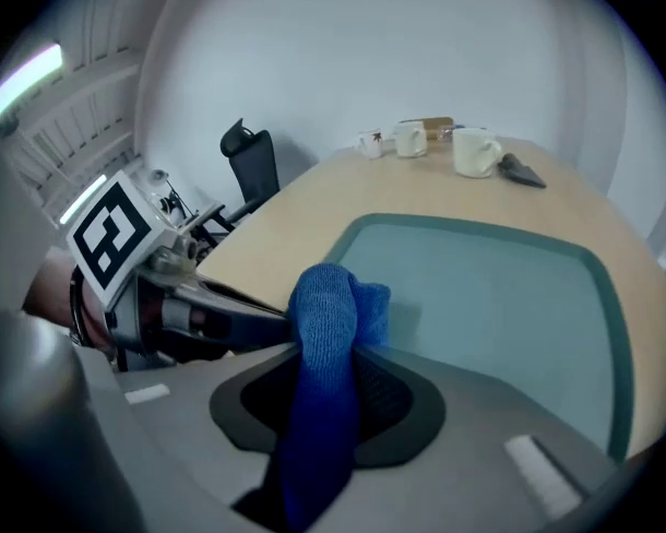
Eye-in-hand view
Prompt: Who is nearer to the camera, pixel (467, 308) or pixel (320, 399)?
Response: Pixel (320, 399).

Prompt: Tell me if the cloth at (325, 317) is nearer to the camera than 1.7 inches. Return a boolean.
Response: False

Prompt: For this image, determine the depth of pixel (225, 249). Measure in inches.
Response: 14.2 inches.

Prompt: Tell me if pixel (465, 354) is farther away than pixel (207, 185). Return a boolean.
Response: False

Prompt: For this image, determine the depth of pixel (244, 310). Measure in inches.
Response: 4.4 inches.

